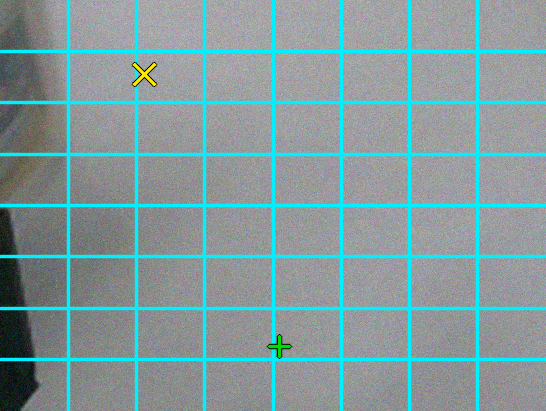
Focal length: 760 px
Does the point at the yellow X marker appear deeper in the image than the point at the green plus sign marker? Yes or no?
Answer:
Yes.
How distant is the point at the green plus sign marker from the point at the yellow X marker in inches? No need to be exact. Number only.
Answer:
3
